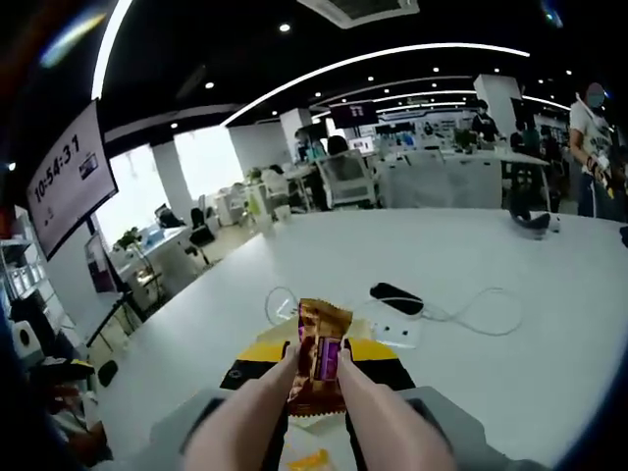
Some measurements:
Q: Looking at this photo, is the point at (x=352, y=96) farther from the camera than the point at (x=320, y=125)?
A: yes
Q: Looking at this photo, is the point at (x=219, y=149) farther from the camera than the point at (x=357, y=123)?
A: yes
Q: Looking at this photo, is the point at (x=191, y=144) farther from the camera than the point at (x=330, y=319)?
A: yes
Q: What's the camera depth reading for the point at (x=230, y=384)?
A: about 0.06 m
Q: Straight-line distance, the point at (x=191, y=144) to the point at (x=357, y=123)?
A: about 4.12 m
